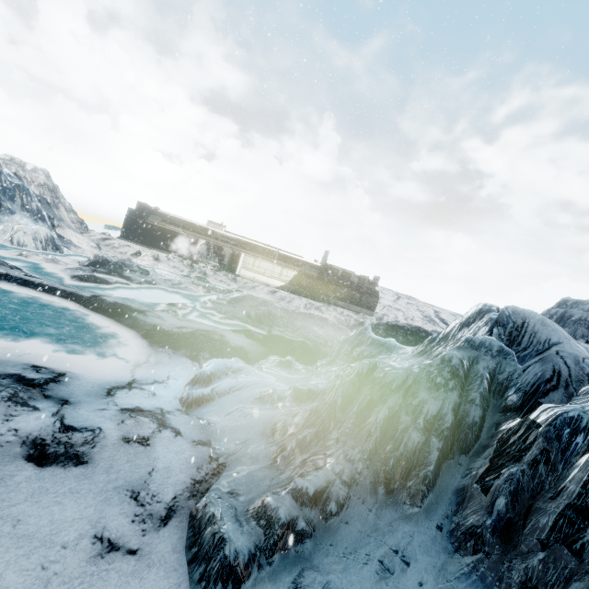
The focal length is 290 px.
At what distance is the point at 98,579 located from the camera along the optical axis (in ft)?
12.1

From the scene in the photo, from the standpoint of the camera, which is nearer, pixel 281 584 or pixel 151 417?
pixel 281 584

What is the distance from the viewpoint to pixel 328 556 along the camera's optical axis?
3.81 meters

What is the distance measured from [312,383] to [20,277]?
14.1 metres

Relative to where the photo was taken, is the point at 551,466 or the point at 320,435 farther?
the point at 320,435

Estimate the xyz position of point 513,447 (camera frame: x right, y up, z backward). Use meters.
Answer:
(3.02, -2.11, -4.06)

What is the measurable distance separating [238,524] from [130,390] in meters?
5.00

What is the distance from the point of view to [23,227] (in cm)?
1997

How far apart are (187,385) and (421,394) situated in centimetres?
660

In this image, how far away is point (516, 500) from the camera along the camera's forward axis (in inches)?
142

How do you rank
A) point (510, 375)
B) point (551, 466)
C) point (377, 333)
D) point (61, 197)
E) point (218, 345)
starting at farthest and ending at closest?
point (61, 197)
point (377, 333)
point (218, 345)
point (510, 375)
point (551, 466)

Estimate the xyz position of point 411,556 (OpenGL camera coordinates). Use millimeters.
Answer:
(1455, -3247, -3652)

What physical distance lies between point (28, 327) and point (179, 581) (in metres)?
10.1

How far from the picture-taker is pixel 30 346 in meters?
8.75

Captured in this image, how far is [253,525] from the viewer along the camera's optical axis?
13.5 feet

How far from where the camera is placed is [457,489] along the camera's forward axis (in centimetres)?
415

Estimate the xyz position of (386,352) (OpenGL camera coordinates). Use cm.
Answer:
(283, -178, -909)

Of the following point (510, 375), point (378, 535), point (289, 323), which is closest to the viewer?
point (378, 535)

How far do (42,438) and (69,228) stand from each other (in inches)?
1149

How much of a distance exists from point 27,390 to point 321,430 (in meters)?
6.25

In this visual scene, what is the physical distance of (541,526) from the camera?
3.28 m

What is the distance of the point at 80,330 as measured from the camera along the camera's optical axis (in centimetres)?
1107

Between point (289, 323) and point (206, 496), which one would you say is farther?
point (289, 323)
